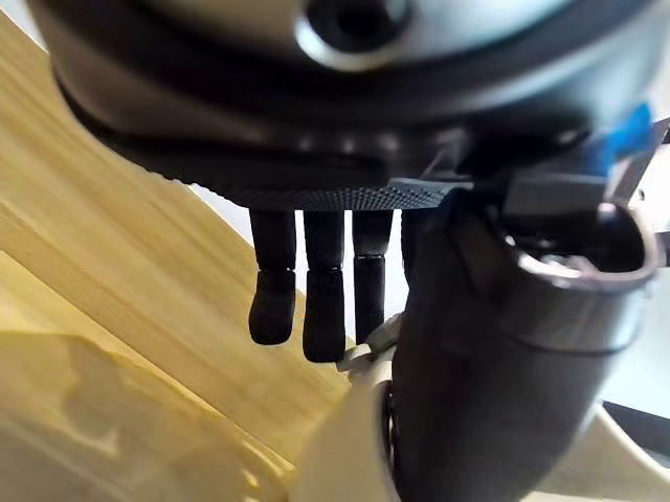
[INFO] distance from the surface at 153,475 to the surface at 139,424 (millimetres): 19
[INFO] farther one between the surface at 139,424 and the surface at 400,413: surface at 139,424
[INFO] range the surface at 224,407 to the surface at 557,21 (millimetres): 153
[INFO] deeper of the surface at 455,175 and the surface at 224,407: surface at 224,407
